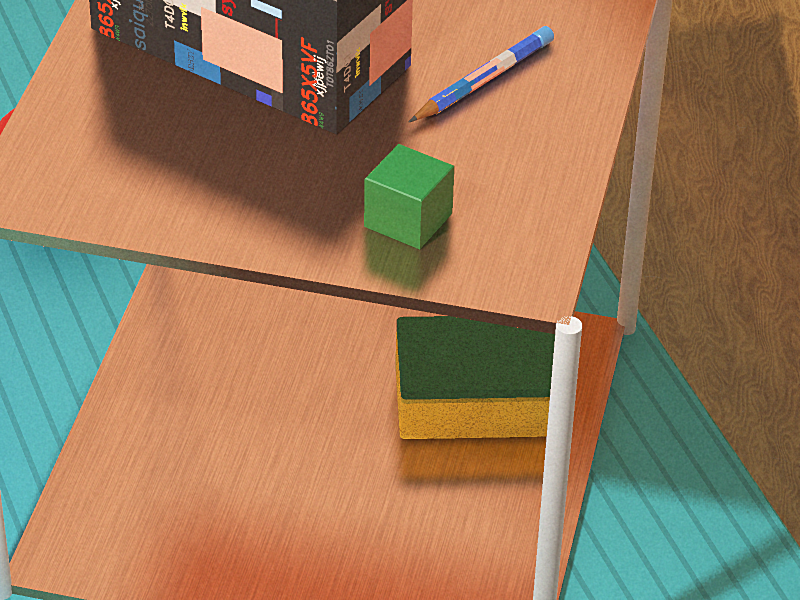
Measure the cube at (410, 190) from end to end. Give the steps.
Real size ~ 3.8 cm
Edge pixels: (392, 237), (425, 154)
Size in the image = sqrt((425 - 392)**2 + (237 - 154)**2) = 89 px
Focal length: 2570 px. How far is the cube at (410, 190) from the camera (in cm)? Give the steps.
Depth = focal length * real size / size in the image = 2570 * 3.8 / 89 = 109.7 cm
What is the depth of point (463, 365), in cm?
132.8
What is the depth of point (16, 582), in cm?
126.1
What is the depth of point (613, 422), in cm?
136.0
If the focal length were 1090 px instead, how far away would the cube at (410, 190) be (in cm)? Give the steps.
Depth = focal length * real size / size in the image = 1090 * 3.8 / 89 = 46.5 cm
